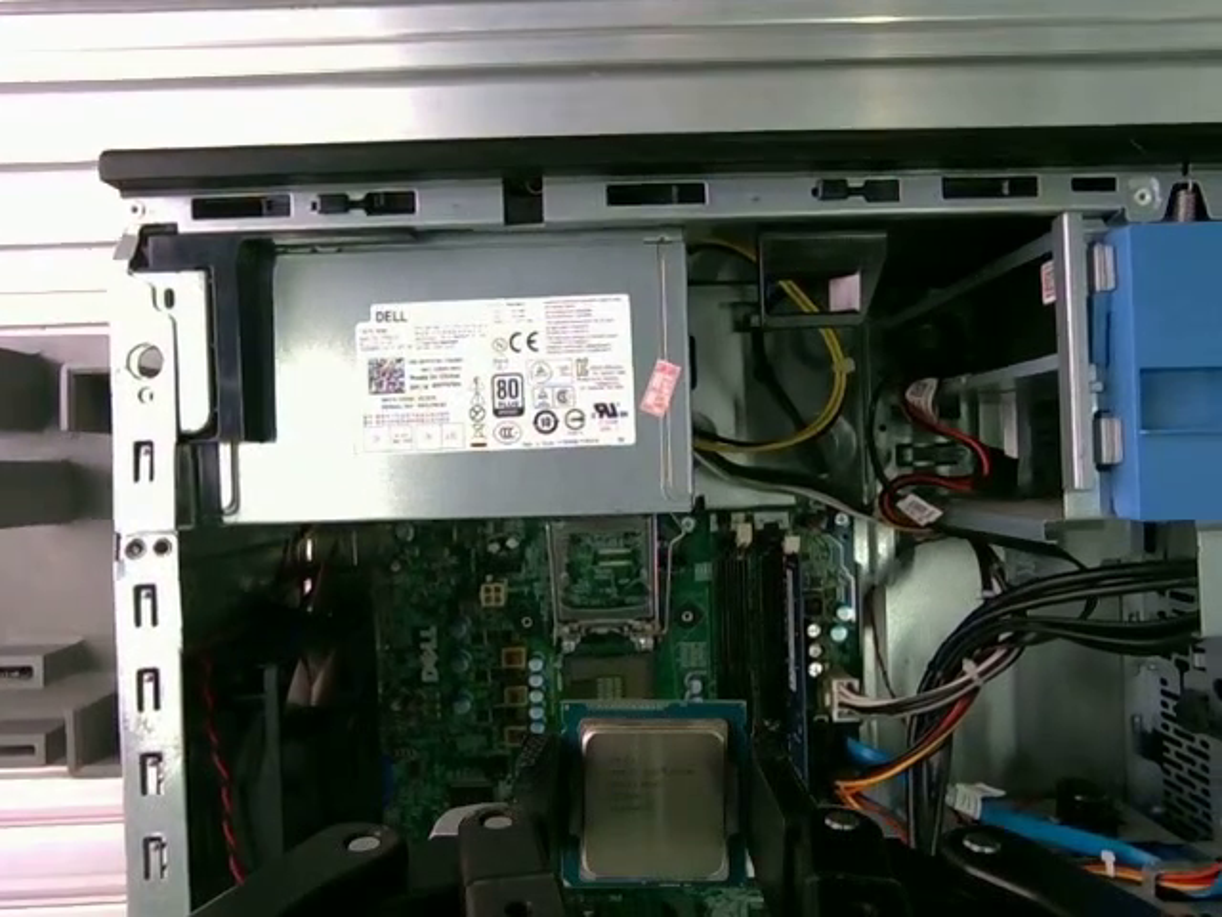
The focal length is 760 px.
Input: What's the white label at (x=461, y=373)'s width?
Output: approximately 4.2 centimetres
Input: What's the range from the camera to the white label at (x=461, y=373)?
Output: approximately 21.2 centimetres
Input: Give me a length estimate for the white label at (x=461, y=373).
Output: approximately 7.6 centimetres
